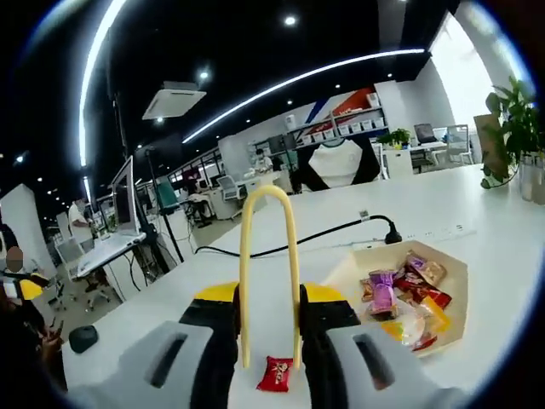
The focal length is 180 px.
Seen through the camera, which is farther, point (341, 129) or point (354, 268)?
point (341, 129)

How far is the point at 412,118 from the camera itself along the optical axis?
299.7 centimetres

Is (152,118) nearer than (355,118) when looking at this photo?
Yes

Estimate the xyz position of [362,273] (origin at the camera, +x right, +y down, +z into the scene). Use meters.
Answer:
(0.140, 0.107, 0.231)

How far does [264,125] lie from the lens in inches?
209.22

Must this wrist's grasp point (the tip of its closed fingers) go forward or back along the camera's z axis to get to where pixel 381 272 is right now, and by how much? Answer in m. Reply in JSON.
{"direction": "forward", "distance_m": 0.063}

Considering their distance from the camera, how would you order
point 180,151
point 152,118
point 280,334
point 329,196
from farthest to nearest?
point 152,118 > point 180,151 > point 329,196 > point 280,334

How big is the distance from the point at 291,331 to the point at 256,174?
4015 mm

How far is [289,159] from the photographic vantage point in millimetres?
3677

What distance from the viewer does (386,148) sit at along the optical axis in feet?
8.043

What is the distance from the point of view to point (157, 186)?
1448mm

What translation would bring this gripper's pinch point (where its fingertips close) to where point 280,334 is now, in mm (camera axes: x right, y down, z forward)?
(2, 106, 50)

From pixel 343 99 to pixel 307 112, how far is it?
113.6 cm

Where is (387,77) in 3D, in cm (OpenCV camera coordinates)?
(294.6, -317.8, 293.5)

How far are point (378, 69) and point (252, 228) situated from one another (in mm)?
4885

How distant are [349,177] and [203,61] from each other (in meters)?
2.741

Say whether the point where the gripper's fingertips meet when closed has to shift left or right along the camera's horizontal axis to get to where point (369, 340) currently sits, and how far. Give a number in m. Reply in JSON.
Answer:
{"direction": "right", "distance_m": 0.025}

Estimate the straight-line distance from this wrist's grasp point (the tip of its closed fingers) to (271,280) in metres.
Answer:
0.192

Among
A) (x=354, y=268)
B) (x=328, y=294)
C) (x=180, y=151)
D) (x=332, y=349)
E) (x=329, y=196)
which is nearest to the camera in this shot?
(x=332, y=349)

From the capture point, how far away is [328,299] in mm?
78

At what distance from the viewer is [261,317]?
0.709 ft

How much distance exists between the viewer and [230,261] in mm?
420

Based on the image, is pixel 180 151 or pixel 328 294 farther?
pixel 180 151

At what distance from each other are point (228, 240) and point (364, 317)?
18.87 inches

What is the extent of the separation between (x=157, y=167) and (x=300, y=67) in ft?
10.641

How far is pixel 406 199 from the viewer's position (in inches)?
17.16

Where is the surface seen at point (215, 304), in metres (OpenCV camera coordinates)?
(-0.026, 0.049, 0.074)
